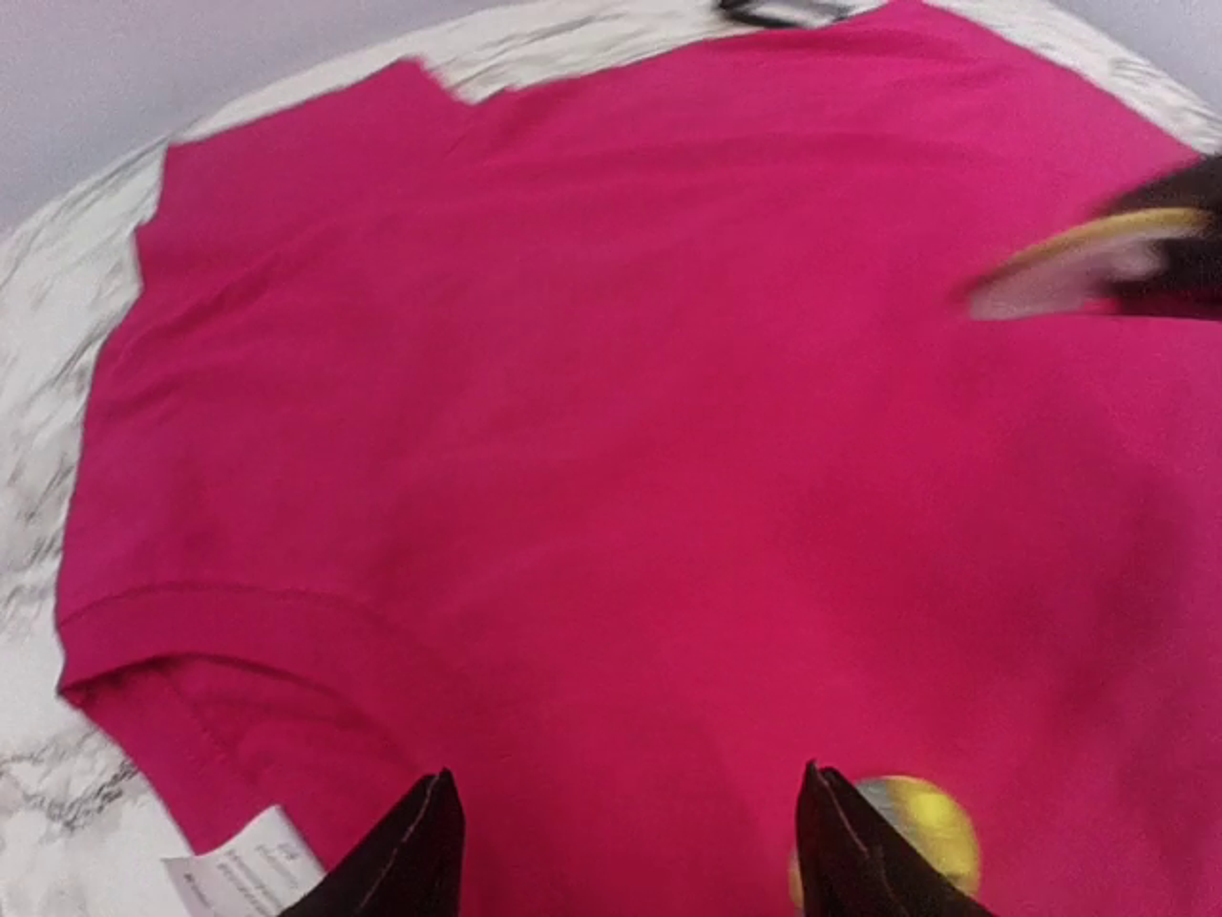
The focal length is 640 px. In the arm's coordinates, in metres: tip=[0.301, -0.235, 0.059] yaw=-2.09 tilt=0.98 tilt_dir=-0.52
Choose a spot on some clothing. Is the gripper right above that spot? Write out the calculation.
Clothing: at (566, 449)
Going straight down, the gripper lands at: (630, 812)
Gap right in the image ≈ -0.017 m
Gap up in the image ≈ 0.094 m
Image right, in the arm's axes = (cos(yaw), sin(yaw)) = (cos(-2.09), sin(-2.09)) = (-0.496, -0.868)
Image up, in the arm's axes = (-sin(yaw), cos(yaw)) = (0.868, -0.496)
Move = gap right × image right + gap up × image up = -0.017 × (-0.496, -0.868) + 0.094 × (0.868, -0.496) = (0.090, -0.032) m
Target = tip + move = (0.301, -0.235) + (0.090, -0.032) = (0.391, -0.267) m
Distance to move = √(0.090² + (-0.032)²) = 0.096 m
Lined up (within 0.02 m)? 0.096 ≥ 0.02, so no
